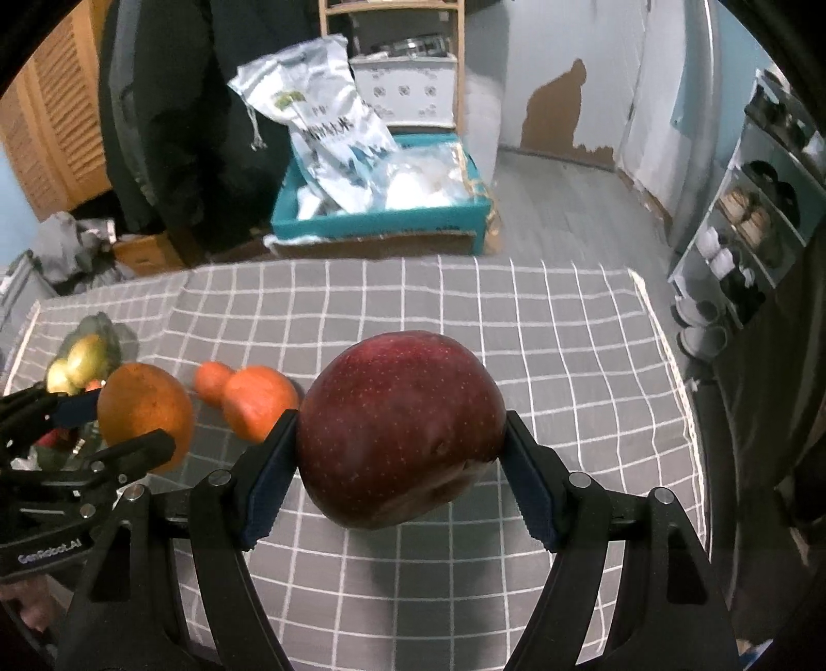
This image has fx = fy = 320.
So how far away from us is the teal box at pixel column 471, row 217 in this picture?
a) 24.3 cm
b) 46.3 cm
b)
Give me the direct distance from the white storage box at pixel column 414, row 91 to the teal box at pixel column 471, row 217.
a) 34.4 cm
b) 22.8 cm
a)
